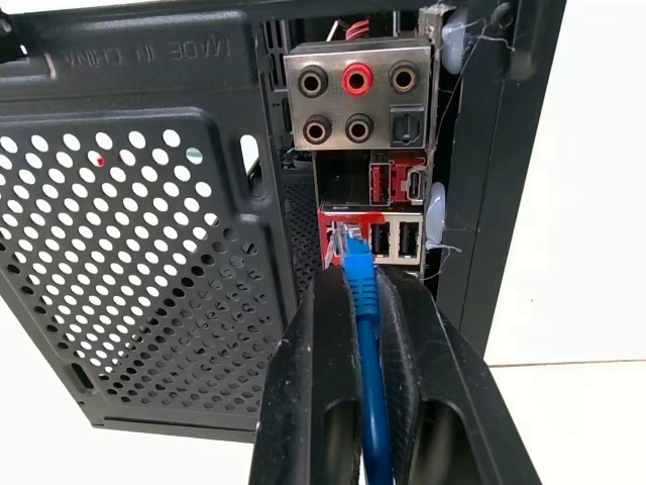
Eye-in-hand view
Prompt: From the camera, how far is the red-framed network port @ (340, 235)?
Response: ~12.6cm

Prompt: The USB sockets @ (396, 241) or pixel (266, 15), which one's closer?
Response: pixel (266, 15)

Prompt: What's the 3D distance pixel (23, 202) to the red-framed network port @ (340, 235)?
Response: ~10.7cm

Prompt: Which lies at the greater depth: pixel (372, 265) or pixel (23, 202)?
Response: pixel (23, 202)

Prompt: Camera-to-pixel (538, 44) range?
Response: ~8.8cm

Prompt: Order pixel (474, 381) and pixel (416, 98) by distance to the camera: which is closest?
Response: pixel (474, 381)

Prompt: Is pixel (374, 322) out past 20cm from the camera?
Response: no

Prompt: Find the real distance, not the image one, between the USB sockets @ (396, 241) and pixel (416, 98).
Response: ~4.3cm

